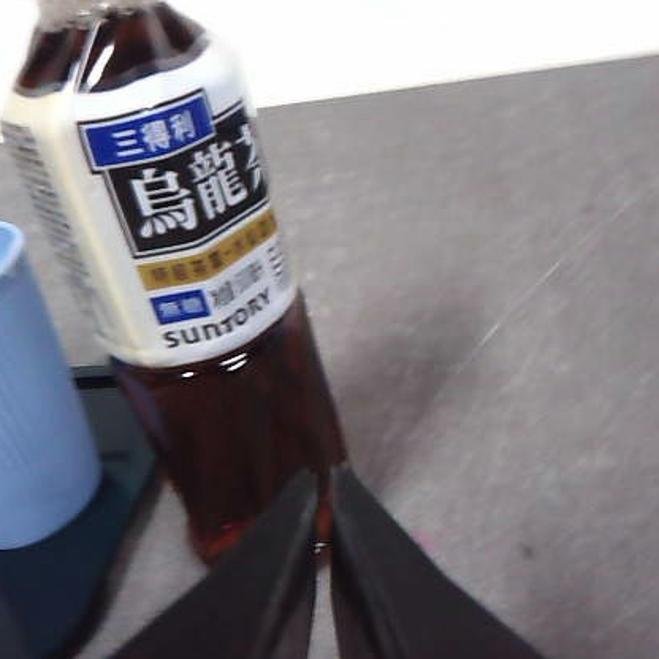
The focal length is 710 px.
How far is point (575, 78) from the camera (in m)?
0.596
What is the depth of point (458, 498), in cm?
26.4
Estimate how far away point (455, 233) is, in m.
0.423
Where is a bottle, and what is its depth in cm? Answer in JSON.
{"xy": [129, 132], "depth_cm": 17.3}
